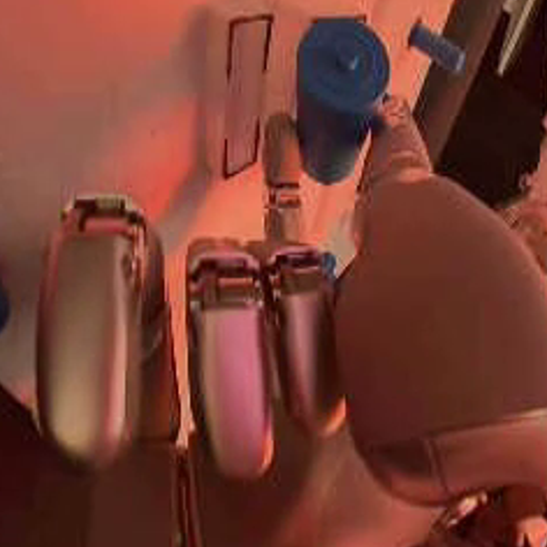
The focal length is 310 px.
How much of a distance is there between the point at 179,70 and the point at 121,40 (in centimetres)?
2.4

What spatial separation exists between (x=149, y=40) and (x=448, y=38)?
32.6cm

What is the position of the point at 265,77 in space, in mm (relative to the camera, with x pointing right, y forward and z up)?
(-5, 110, 60)

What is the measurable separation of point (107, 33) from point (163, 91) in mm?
27

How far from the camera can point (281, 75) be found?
0.116m

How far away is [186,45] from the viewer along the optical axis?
94mm

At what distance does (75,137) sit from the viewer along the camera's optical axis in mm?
86

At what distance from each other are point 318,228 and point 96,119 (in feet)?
0.687

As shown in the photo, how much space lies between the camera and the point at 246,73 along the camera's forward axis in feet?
0.340

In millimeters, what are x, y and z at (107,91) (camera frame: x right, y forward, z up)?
(-54, 85, 42)

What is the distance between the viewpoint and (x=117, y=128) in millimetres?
95

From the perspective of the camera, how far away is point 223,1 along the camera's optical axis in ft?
0.300

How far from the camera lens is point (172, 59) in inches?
3.69

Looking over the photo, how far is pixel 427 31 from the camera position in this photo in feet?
0.569

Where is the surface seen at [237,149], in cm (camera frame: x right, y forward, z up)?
(-1.6, 12.5, 4.0)

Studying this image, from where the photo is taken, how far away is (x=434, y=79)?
0.306 m

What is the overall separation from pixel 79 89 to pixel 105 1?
2.2 cm

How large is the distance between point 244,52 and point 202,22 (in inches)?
0.68
